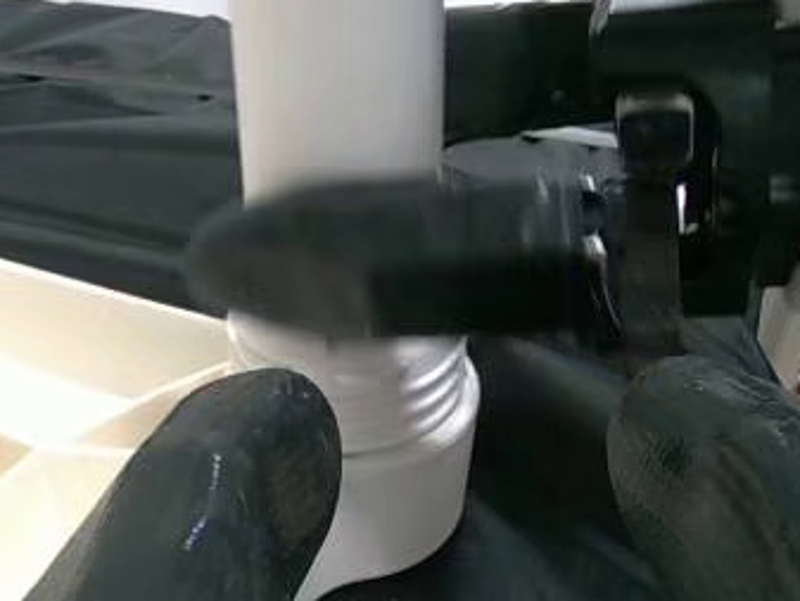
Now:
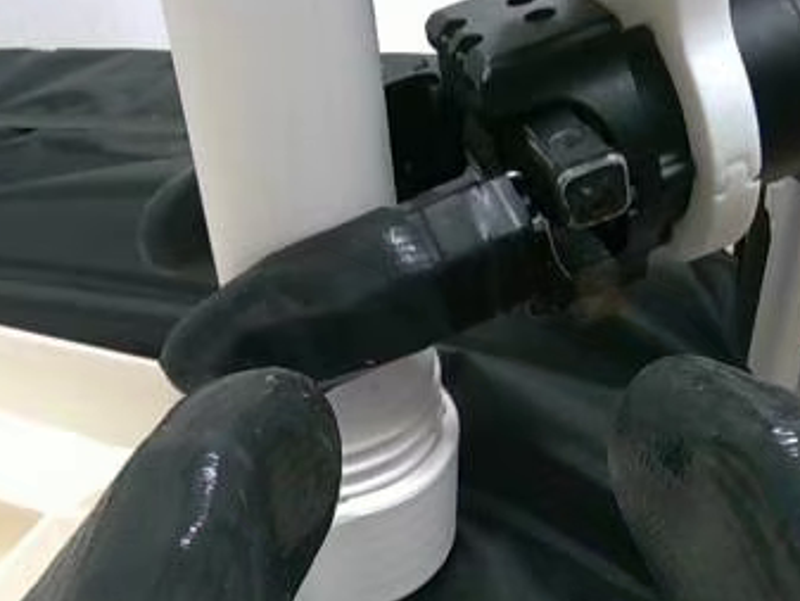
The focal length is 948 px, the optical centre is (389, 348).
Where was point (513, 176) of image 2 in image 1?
moved
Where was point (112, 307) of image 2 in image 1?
[115, 259]
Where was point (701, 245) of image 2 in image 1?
moved
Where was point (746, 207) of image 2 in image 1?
moved
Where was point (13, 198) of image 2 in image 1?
[16, 143]
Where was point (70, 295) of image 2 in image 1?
[70, 243]
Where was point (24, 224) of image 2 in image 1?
[27, 169]
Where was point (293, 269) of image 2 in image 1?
[334, 209]
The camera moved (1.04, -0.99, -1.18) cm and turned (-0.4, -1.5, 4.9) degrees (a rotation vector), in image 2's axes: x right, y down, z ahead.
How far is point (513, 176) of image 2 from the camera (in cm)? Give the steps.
In image 1: it moved, so can't triangulate
Estimated depth ≈ 17.7 cm
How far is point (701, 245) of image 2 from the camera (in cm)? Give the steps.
In image 1: it moved, so can't triangulate
Estimated depth ≈ 19.0 cm
